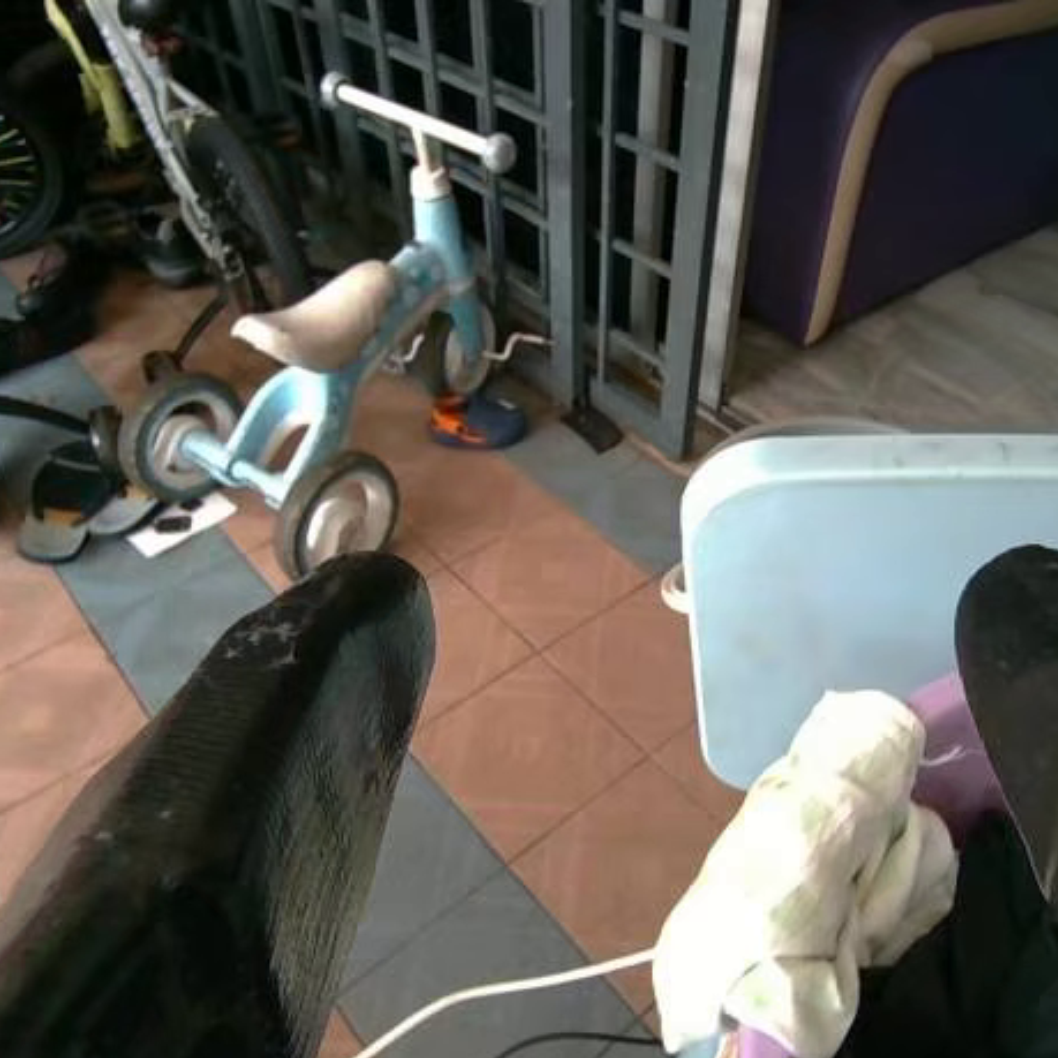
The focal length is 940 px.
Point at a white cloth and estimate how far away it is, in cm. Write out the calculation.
Position in the image: (830, 870)
Edges: (726, 830), (893, 961)
Span in the image = √((893 − 726)² + (961 − 830)²) = 212 px
Actual span ≈ 7.3 cm
Distance = focal length × actual span / span in the image = 940 × 7.3 / 212 = 32.4 cm
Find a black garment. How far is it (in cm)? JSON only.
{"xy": [980, 1019], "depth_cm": 30.5}
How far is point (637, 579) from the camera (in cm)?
116.9
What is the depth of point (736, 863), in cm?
30.3
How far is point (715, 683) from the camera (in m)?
0.425
